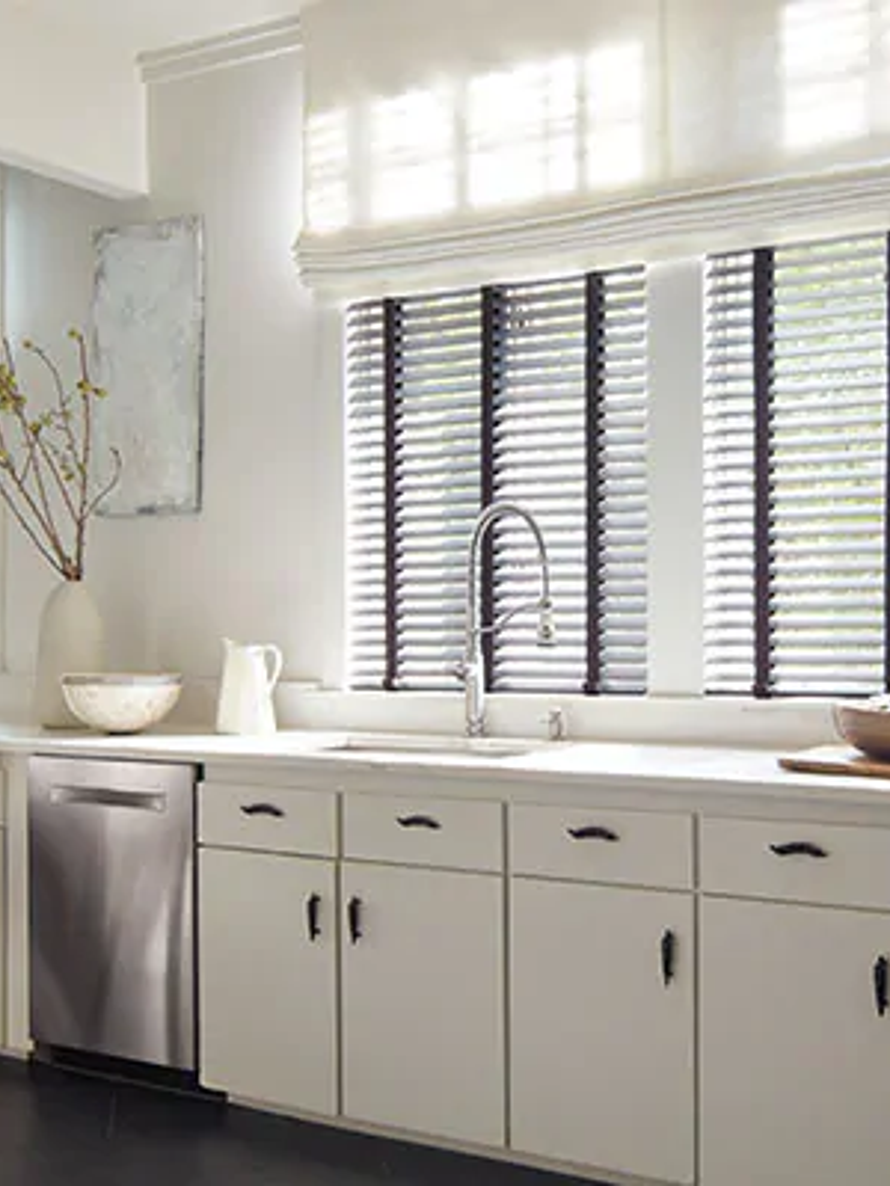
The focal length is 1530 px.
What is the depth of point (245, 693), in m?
4.184
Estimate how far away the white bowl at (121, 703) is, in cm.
423.4
